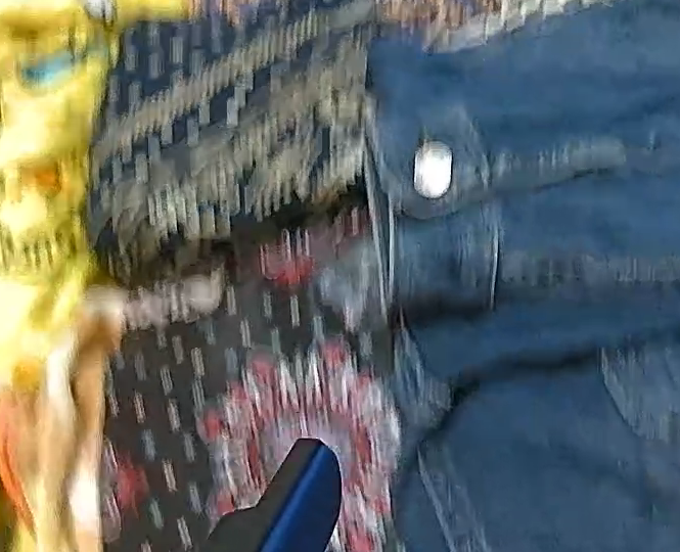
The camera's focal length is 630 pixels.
Which is nearer to us in this shot, the spot at (147, 75) or the spot at (377, 222)? Use a full sentence.
In the depth comparison of the spot at (147, 75) and the spot at (377, 222), the closer one is the spot at (377, 222).

How far away from the viewer does the spot at (65, 72) sit? Round it. Use a full sentence.
From where the picture was taken, the spot at (65, 72) is about 40 cm away.

Estimate how far from the lens the spot at (176, 461) is. Round it. Use a full sentence.
Measured from the camera, the spot at (176, 461) is 27 cm away.

From this vantage point, how far off is the spot at (284, 88)? Round it. Use a full sentence.
The depth of the spot at (284, 88) is 38 cm.

